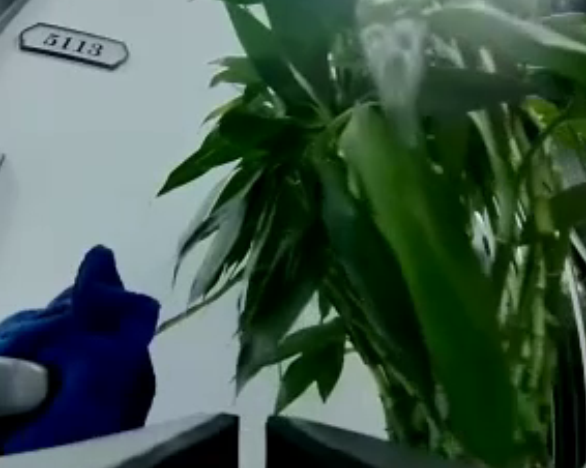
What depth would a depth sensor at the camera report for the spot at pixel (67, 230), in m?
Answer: about 0.502 meters
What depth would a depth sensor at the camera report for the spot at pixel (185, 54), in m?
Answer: about 0.875 meters
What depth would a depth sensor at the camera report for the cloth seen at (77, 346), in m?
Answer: about 0.116 meters
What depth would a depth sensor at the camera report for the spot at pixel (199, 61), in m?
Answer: about 0.899 meters
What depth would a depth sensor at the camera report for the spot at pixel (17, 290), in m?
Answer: about 0.411 meters
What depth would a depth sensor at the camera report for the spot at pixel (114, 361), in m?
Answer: about 0.118 meters
